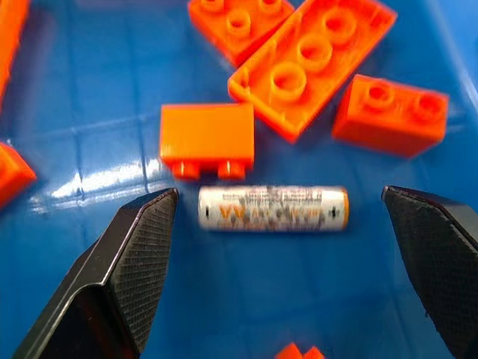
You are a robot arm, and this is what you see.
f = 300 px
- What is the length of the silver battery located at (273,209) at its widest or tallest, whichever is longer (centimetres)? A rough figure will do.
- 5 centimetres.
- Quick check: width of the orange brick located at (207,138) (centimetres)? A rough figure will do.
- 3 centimetres.
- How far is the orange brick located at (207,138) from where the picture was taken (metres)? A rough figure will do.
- 0.09 metres.
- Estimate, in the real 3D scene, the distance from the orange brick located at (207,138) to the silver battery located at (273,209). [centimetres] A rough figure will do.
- 3 centimetres.
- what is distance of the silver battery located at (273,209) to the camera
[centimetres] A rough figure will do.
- 9 centimetres.
